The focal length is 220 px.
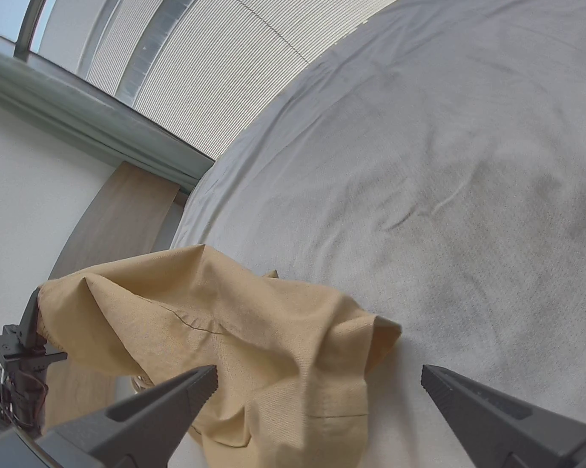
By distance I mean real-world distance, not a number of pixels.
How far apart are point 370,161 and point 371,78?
0.728 ft

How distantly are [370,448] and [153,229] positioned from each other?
4.138ft

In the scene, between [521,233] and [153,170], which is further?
[153,170]

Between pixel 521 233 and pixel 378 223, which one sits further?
pixel 378 223

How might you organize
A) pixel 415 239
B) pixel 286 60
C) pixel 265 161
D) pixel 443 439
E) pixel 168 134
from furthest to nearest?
pixel 168 134
pixel 286 60
pixel 265 161
pixel 415 239
pixel 443 439

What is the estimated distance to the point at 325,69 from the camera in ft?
1.872

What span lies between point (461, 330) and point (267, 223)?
0.289 metres

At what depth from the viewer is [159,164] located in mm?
1172

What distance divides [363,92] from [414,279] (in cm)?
32.4

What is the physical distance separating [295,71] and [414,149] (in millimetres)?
1057

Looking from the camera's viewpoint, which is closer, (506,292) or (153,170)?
(506,292)

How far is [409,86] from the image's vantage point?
0.240 metres

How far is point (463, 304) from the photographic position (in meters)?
0.104

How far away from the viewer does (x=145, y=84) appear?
3.134ft

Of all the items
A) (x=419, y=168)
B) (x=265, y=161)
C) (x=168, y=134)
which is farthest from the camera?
(x=168, y=134)

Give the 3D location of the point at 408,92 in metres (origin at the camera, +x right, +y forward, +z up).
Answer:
(0.140, 0.234, 0.184)

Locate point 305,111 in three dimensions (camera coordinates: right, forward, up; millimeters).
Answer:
(24, 470, 278)

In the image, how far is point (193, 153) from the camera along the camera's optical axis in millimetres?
1196

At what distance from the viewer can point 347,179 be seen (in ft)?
0.797

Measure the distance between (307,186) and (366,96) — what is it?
176 mm

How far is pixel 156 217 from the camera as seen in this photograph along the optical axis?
1116mm

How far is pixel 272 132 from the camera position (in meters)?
0.573

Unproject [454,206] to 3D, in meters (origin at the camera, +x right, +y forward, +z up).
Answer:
(0.115, 0.134, 0.023)
